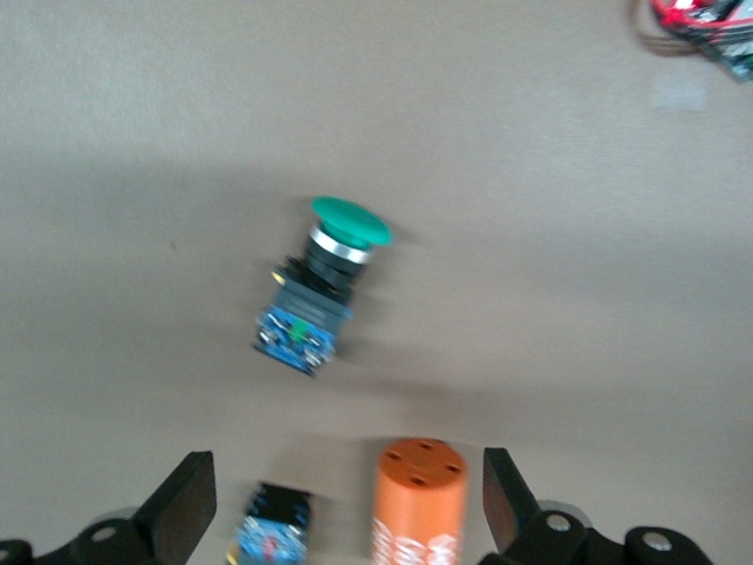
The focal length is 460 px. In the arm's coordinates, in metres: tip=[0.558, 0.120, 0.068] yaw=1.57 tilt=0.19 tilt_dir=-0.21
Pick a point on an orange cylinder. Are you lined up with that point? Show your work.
Orange cylinder: pixel (421, 473)
Where the gripper would land: (366, 362)
Gap right in the image ≈ 0.028 m
Gap up in the image ≈ -0.047 m
Image right, in the arm's axes = (cos(yaw), sin(yaw)) = (cos(1.57), sin(1.57)) = (0.001, 1.000)
Image up, in the arm's axes = (-sin(yaw), cos(yaw)) = (-1.000, 0.001)
Move = gap right × image right + gap up × image up = 0.028 × (0.001, 1.000) + (-0.047) × (-1.000, 0.001) = (0.047, 0.028) m
New position = tip + move = (0.558, 0.120) + (0.047, 0.028) = (0.605, 0.148) m
Distance to move = √(0.047² + 0.028²) = 0.055 m
Lined up (within 0.02 m)? 0.055 ≥ 0.02, so no
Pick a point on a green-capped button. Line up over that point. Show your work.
Green-capped button: pixel (348, 223)
Where the gripper would land: (366, 362)
Gap right in the image ≈ -0.003 m
Gap up in the image ≈ 0.078 m
Image right, in the arm's axes = (cos(yaw), sin(yaw)) = (cos(1.57), sin(1.57)) = (0.001, 1.000)
Image up, in the arm's axes = (-sin(yaw), cos(yaw)) = (-1.000, 0.001)
Move = gap right × image right + gap up × image up = -0.003 × (0.001, 1.000) + 0.078 × (-1.000, 0.001) = (-0.078, -0.003) m
New position = tip + move = (0.558, 0.120) + (-0.078, -0.003) = (0.480, 0.117) m
Distance to move = √((-0.078)² + (-0.003)²) = 0.078 m
Lined up before the move (within 0.02 m)? 0.078 ≥ 0.02, so no
